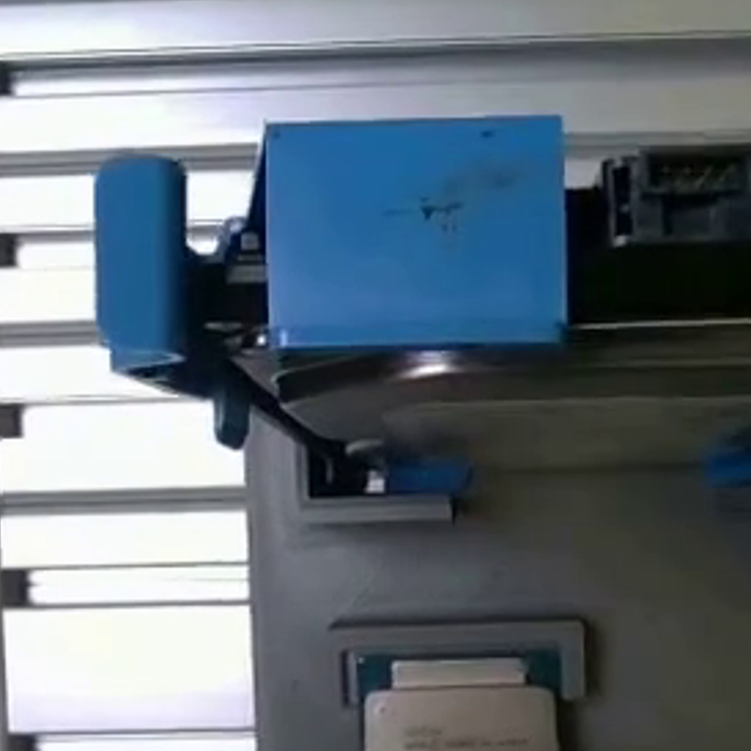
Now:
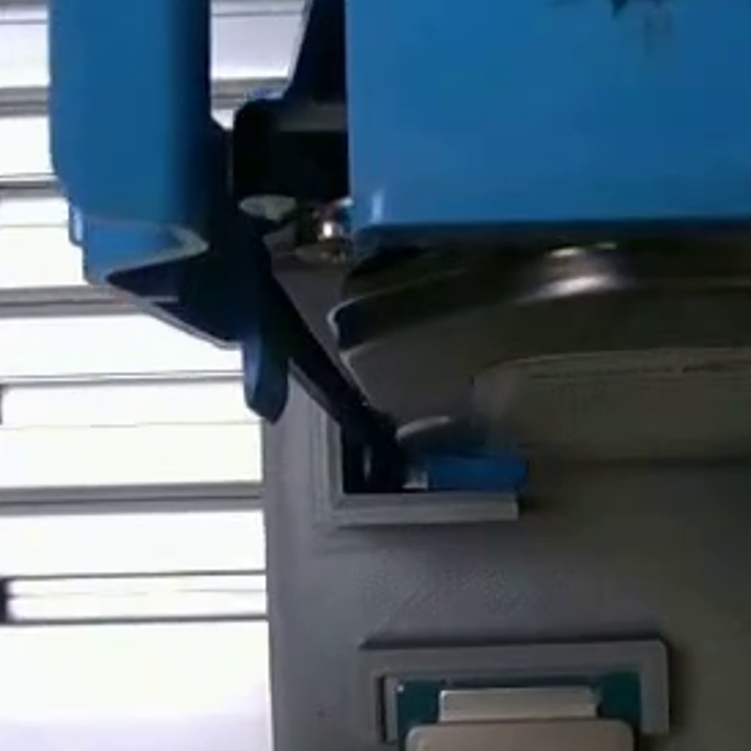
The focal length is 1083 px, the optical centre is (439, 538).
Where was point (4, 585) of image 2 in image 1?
[25, 574]
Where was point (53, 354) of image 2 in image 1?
[68, 378]
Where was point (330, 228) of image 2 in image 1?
[262, 339]
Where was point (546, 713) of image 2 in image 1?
[483, 681]
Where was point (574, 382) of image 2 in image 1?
[458, 418]
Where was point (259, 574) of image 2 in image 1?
[242, 565]
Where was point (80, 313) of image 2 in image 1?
[92, 343]
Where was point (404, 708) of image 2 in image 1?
[363, 677]
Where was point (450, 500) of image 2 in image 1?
[398, 502]
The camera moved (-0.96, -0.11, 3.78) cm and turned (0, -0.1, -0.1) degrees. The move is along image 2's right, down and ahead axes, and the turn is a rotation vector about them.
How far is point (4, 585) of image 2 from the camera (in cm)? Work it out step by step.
Same point in image 1: (25, 574)
Lens distortion: small
With the camera's turn undone = (25, 574) rotated by (0, 0.1, 0.1) degrees = (27, 573)
Shift in x = 27 - 4 = 23 px
Pixels from centre = 27 - 439 = -412 px
Depth = (focal length * move right - pixels from centre * move ahead) / shift = (1083 * (-0.96) - (-412) * 3.78) / 23 = (-1039.68 - (-1557.36)) / 23 = 517.68 / 23 = 22.5 cm
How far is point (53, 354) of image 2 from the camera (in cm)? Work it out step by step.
Same point in image 1: (68, 378)
Lens distortion: small
With the camera's turn undone = (68, 378) rotated by (0, 0.1, 0.1) degrees = (70, 377)
Shift in y = 377 - 354 = 23 px
Pixels from centre = 377 - 538 = -161 px
Depth = (focal length * move down - pixels from centre * move ahead) / shift = (1083 * (-0.11) - (-161) * 3.78) / 23 = (-119.13 - (-608.58)) / 23 = 489.45 / 23 = 21.3 cm
